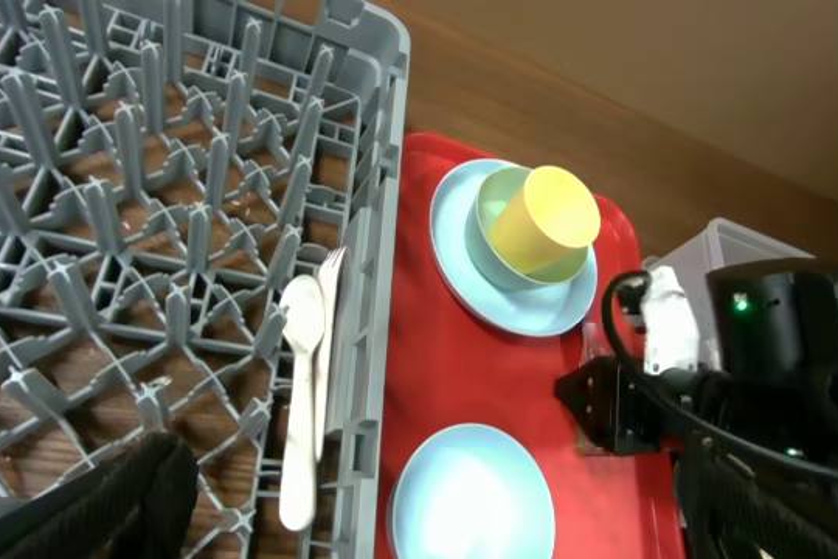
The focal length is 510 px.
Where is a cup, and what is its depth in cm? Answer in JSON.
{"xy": [548, 224], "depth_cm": 39.8}
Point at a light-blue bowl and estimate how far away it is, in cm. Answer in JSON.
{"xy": [472, 503], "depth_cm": 36.2}
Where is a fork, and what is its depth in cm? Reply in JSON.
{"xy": [328, 277], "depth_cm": 35.7}
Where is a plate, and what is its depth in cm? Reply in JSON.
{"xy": [540, 311], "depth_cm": 47.1}
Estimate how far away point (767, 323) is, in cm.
26.8
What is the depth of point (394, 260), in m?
0.431
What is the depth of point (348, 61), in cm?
43.6
